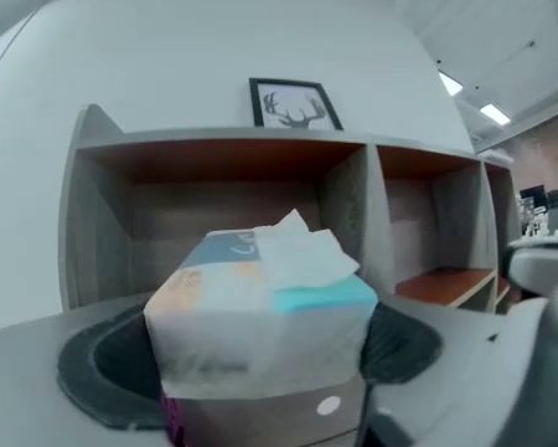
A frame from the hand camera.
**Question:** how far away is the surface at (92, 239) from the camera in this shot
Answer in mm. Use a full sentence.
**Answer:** From where the picture was taken, the surface at (92, 239) is about 144 millimeters away.

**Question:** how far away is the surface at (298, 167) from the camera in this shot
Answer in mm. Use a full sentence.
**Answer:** From where the picture was taken, the surface at (298, 167) is about 236 millimeters away.

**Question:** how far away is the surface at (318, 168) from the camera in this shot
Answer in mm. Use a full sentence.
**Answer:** From where the picture was taken, the surface at (318, 168) is about 244 millimeters away.

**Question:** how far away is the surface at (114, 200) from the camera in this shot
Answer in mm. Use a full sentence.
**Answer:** From where the picture was taken, the surface at (114, 200) is about 183 millimeters away.

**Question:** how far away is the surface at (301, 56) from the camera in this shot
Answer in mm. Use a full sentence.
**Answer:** From where the picture was taken, the surface at (301, 56) is about 340 millimeters away.

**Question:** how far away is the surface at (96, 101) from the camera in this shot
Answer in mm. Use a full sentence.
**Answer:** From where the picture was taken, the surface at (96, 101) is about 227 millimeters away.

